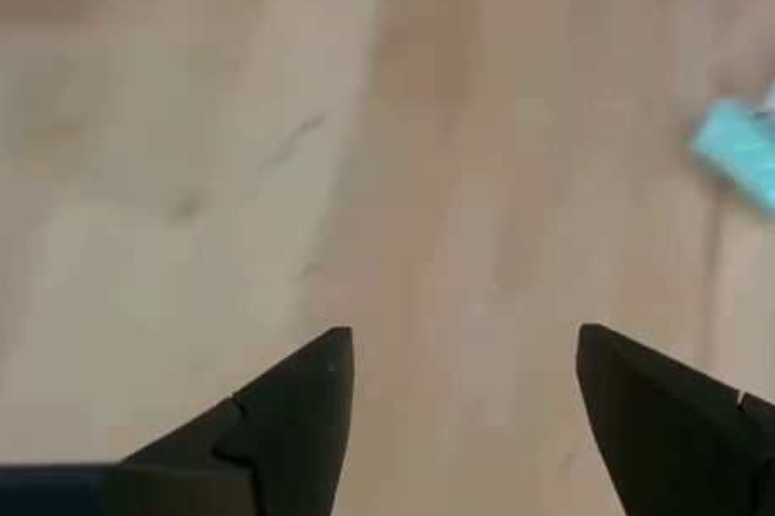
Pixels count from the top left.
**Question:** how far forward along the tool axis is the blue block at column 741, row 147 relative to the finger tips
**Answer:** Around 18.6 centimetres to go.

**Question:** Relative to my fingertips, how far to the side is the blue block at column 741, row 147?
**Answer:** About 15.9 centimetres to the right.

